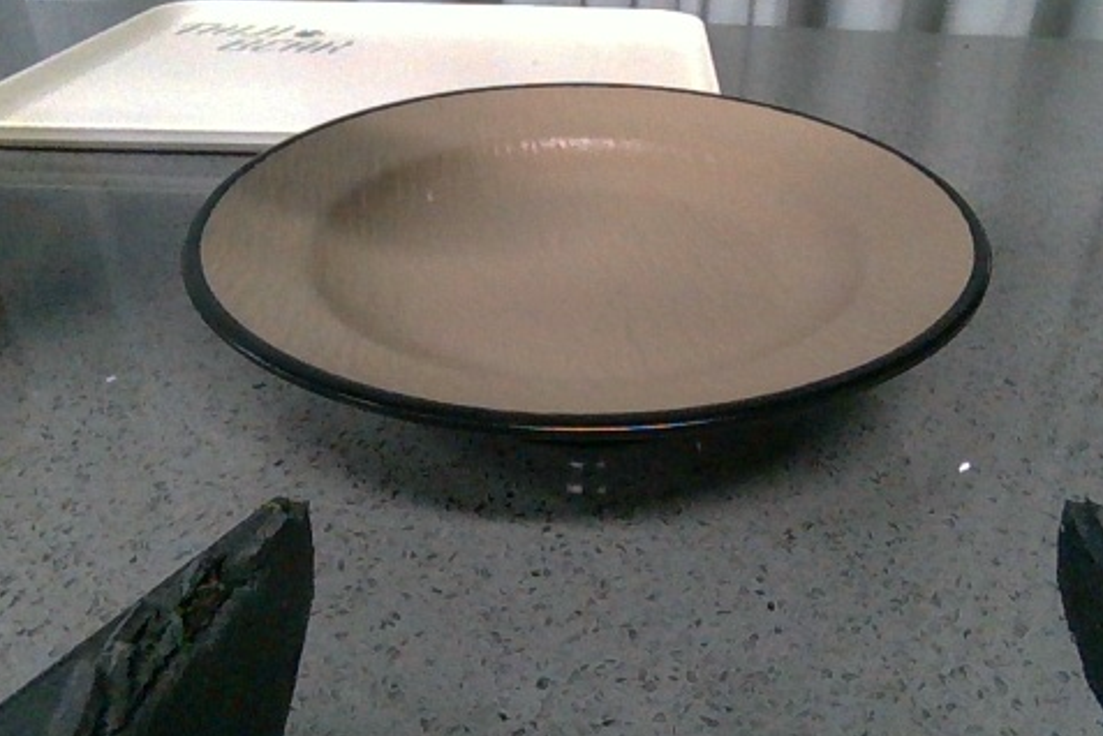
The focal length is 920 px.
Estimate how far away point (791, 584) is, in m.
0.208
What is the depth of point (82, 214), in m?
0.377
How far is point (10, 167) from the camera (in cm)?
42.1
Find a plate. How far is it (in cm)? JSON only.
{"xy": [590, 255], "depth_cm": 30.3}
